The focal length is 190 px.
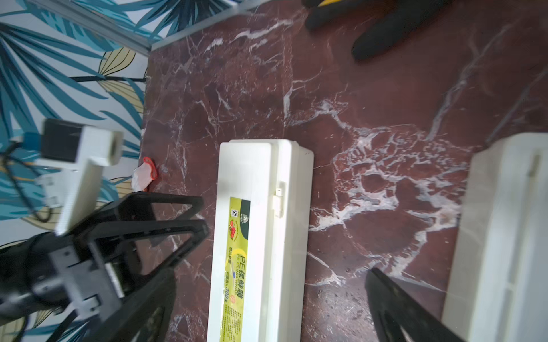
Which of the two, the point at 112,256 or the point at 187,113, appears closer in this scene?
the point at 112,256

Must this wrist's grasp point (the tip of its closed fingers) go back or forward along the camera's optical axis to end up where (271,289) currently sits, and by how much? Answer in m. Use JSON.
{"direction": "forward", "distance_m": 0.096}

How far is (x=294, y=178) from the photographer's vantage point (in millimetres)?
200

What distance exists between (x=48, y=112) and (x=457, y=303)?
77.6 centimetres

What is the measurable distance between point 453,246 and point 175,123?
0.505m

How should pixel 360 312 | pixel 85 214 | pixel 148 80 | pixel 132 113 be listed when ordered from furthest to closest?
pixel 132 113
pixel 148 80
pixel 360 312
pixel 85 214

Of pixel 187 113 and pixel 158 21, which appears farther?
pixel 158 21

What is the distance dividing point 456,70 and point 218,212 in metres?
0.281

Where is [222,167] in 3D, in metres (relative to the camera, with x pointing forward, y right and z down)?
(0.229, -0.056, -0.001)

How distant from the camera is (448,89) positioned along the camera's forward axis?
7.38 inches

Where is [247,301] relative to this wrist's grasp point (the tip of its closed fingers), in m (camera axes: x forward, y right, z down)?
(0.107, -0.024, 0.080)

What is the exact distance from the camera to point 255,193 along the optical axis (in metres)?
0.200

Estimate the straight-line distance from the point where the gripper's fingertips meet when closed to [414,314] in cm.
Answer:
5.7

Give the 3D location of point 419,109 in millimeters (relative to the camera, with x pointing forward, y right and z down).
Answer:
(200, 156, -57)

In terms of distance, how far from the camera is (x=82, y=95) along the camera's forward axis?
48.9 cm

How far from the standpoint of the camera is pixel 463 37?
7.19 inches

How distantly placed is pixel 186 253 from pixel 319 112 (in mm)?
217

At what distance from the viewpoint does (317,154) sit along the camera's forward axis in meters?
0.258

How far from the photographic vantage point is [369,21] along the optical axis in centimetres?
22.9

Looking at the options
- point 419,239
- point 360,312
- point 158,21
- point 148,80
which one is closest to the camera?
point 419,239

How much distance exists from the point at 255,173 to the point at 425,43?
0.216 metres

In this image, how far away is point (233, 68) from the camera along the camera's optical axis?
35.2 cm

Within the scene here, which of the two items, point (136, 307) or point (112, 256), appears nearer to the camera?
point (136, 307)

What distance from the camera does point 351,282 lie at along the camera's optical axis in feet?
0.754

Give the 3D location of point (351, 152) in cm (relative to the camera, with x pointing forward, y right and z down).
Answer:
(23.5, 10.0, -1.7)

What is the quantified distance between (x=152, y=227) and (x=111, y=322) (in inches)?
4.02

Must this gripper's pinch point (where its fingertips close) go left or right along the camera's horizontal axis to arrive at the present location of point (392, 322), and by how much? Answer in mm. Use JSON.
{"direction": "right", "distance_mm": 50}
